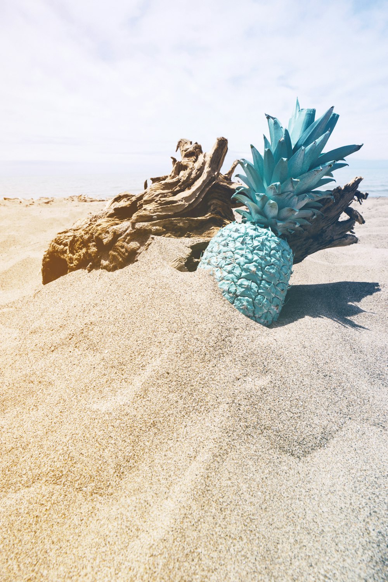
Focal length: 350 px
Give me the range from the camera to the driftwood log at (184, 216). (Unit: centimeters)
60.1

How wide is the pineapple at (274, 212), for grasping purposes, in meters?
0.103

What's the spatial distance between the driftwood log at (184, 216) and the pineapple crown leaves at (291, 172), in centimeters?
20.3

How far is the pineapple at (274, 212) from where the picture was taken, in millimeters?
475

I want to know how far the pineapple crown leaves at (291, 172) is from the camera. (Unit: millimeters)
460

